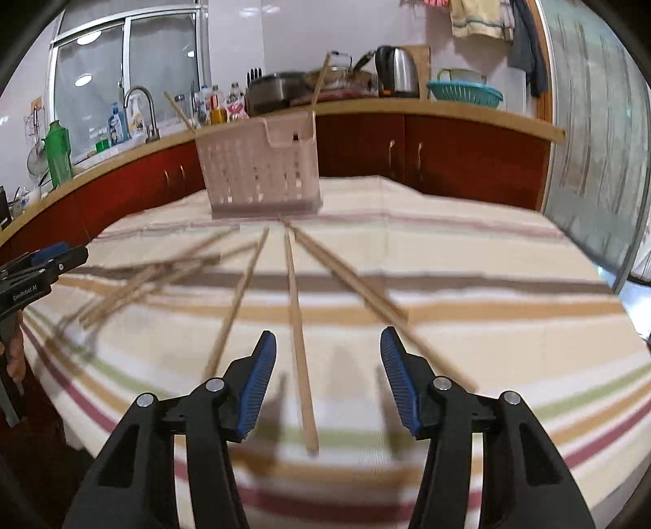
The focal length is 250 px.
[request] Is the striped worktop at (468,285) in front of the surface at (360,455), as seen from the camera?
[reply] No
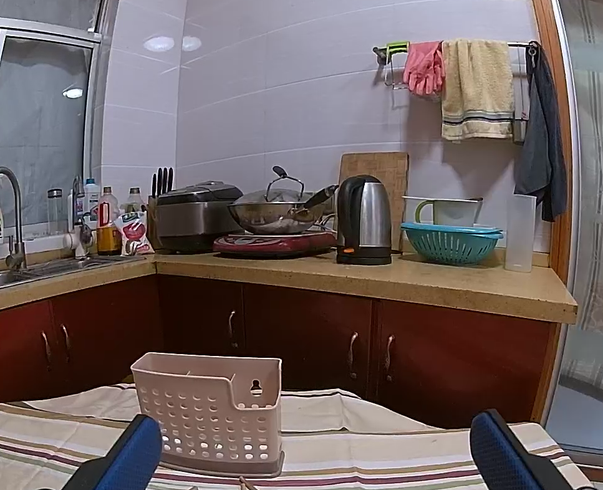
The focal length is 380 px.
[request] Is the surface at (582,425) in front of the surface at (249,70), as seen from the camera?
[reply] Yes
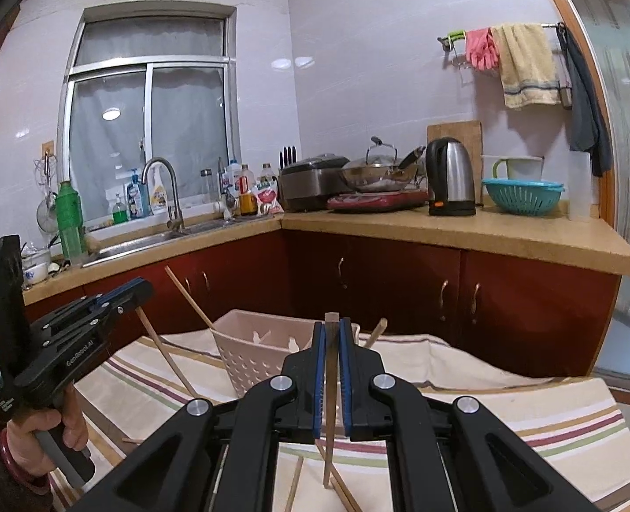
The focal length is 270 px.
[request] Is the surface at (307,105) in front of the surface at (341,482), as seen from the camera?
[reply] No
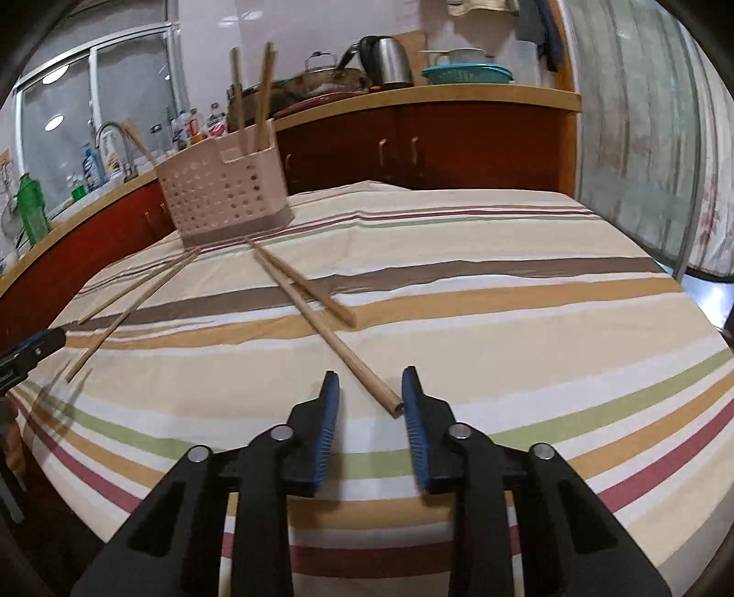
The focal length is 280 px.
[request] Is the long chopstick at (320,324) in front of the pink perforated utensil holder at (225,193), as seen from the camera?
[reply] Yes
